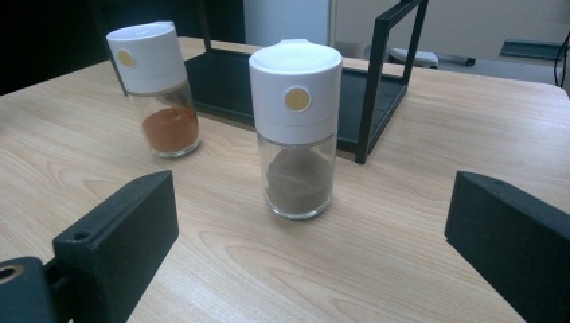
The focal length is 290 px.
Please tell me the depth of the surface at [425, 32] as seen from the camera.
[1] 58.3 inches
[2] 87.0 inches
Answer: [1]
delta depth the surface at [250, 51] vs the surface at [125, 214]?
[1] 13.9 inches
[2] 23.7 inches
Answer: [2]
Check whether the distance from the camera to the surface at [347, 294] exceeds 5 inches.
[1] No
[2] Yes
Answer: [2]
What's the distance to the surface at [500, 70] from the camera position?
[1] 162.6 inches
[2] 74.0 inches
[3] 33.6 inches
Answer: [2]
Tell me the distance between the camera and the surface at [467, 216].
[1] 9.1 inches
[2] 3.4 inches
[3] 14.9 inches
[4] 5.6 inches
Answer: [2]
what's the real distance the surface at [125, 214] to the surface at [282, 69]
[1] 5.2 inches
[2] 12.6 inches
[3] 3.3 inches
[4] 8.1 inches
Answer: [1]
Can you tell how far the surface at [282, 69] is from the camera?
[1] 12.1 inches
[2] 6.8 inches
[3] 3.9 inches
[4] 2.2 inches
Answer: [2]
